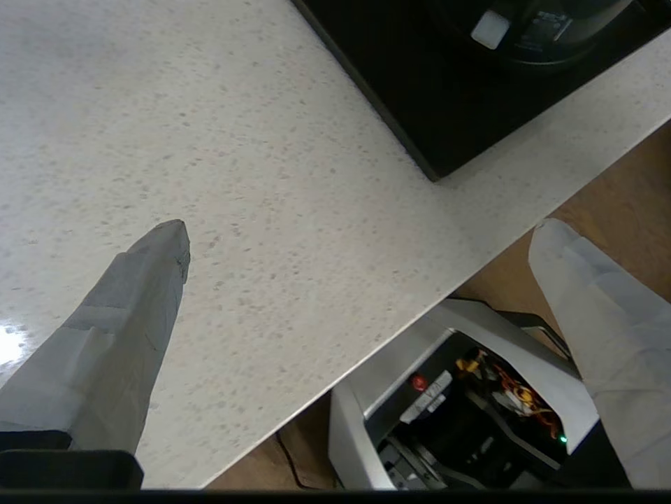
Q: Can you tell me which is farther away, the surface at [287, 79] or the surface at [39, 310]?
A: surface at [287, 79]
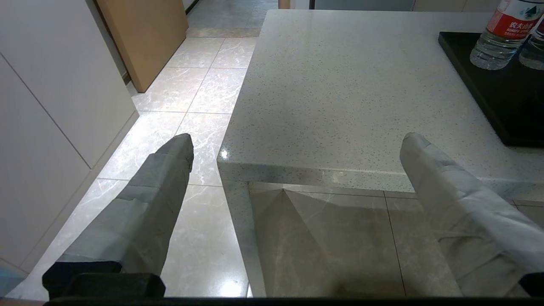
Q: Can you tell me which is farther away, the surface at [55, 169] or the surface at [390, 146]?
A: surface at [55, 169]
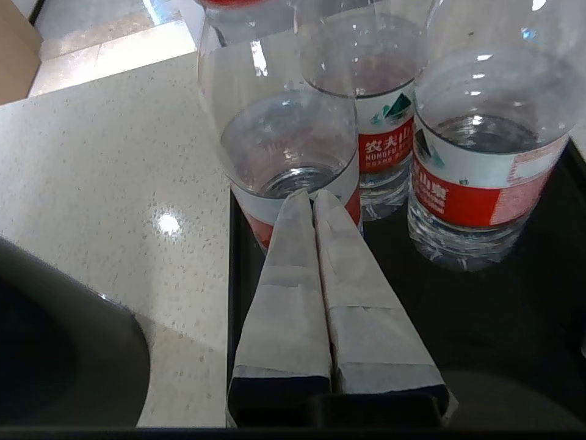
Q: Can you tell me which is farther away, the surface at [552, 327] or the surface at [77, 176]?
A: surface at [77, 176]
